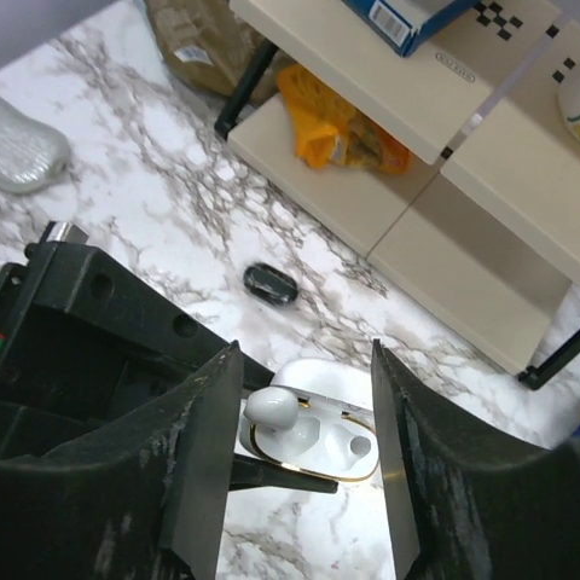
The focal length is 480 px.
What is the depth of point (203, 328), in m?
0.169
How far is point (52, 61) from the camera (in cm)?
60.5
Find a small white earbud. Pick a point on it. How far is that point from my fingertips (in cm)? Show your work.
Where the fingertips would meet: pixel (305, 355), depth ~ 14.9 cm
Small white earbud: pixel (271, 407), depth ~ 15.6 cm
Forward = object depth - fingertip depth = 15.6 - 14.9 = 0.7 cm
Right of the fingertips ~ -1.1 cm
Down from the fingertips ~ 1.8 cm
Distance = sqrt(forward**2 + right**2 + down**2) = sqrt(0.7**2 + (-1.1)**2 + 1.8**2) = 2.2 cm
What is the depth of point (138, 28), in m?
0.647
